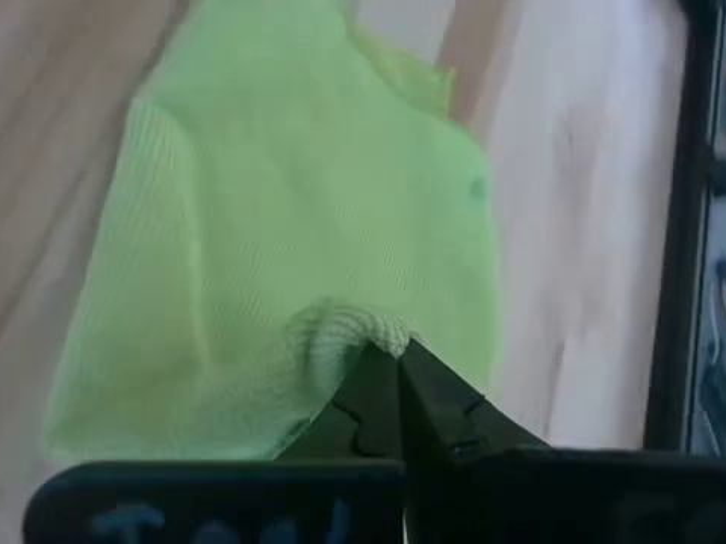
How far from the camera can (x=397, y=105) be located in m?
0.198

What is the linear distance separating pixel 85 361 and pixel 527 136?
0.749 feet

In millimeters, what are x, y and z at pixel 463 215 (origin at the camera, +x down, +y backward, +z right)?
(-24, -213, 43)

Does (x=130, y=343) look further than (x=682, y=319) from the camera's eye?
No

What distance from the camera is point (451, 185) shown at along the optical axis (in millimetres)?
211

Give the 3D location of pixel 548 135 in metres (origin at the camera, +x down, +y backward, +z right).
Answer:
(-0.074, -0.272, 0.100)

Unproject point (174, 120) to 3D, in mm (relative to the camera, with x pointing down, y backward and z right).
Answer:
(-45, -143, -56)

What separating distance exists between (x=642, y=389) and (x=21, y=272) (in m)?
0.327

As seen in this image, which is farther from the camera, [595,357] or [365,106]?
[595,357]

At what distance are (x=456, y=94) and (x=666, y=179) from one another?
0.716 feet

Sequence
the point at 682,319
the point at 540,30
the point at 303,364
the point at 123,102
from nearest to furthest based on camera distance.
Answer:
the point at 303,364 → the point at 123,102 → the point at 540,30 → the point at 682,319

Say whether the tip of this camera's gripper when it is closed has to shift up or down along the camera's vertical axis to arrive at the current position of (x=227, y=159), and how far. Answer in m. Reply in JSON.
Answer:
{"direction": "up", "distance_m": 0.055}

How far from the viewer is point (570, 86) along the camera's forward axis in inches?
11.45

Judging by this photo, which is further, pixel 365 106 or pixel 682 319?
pixel 682 319

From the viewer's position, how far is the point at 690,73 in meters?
0.395

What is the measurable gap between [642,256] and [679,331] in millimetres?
53

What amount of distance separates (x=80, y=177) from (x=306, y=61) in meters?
0.088

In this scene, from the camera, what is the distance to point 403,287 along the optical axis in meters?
0.190

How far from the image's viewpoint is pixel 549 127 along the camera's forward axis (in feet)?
0.896

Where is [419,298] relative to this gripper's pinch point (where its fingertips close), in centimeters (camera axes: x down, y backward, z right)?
(-0.9, -8.6, 1.8)

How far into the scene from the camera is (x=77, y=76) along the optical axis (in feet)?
0.428

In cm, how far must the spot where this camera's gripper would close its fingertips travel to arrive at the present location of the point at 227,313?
6.0

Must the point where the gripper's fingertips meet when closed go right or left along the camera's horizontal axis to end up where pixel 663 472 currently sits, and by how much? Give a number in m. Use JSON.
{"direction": "right", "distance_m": 0.017}

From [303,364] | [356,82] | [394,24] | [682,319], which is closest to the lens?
[303,364]

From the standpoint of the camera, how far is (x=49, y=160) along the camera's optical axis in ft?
0.408

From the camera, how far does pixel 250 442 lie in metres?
0.123

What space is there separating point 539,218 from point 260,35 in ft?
0.545
